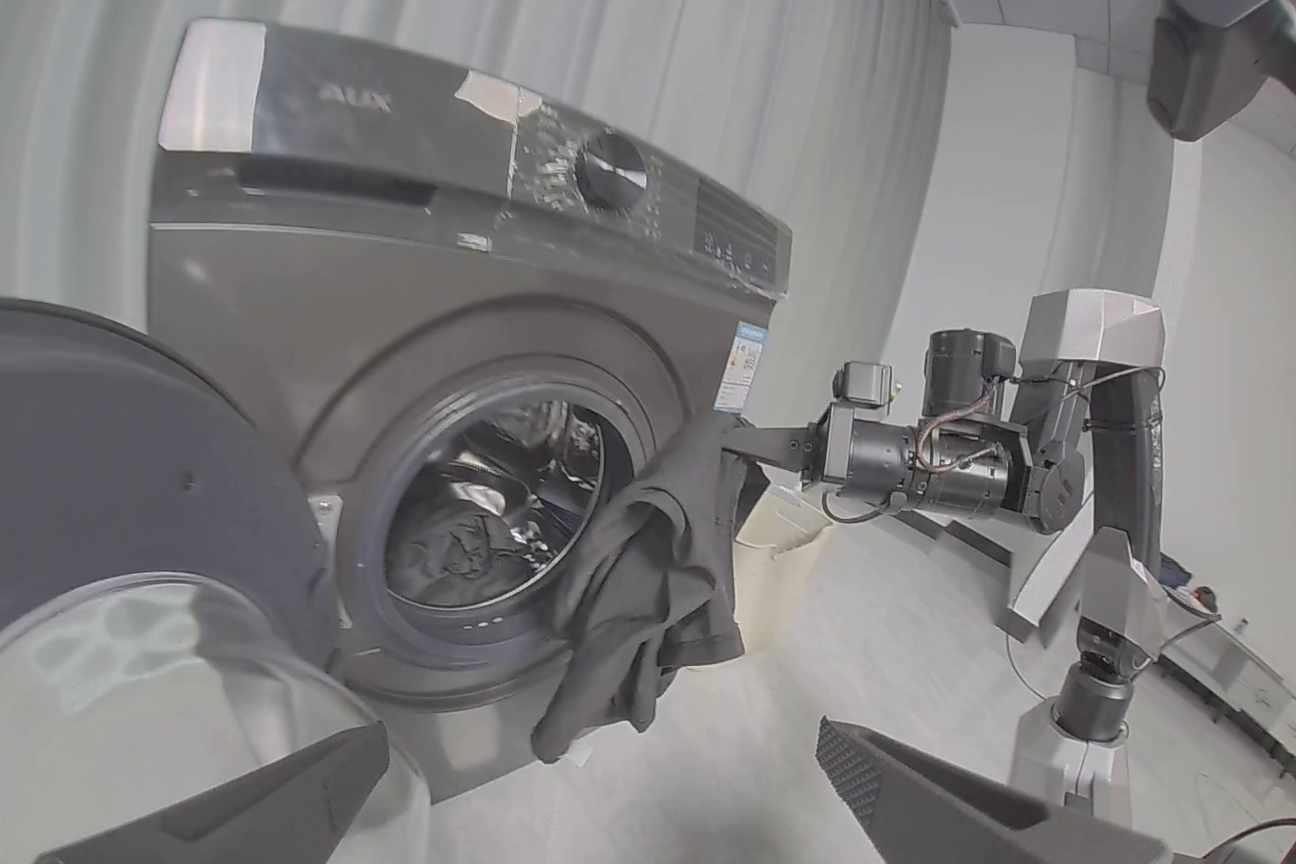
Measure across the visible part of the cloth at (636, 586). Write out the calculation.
True size ≈ 13.0 cm
Edges: (561, 575), (734, 602)
Size in the image = √((734 − 561)² + (602 − 575)²) = 175 px
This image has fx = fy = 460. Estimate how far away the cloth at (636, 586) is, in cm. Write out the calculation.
Depth = focal length × true size / size in the image = 460 × 13.0 / 175 = 34.2 cm
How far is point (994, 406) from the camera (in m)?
0.27
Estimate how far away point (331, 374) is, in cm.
27.9
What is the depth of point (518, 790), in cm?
66.2
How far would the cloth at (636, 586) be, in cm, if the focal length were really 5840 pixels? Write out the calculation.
Depth = focal length × true size / size in the image = 5840 × 13.0 / 175 = 433.8 cm
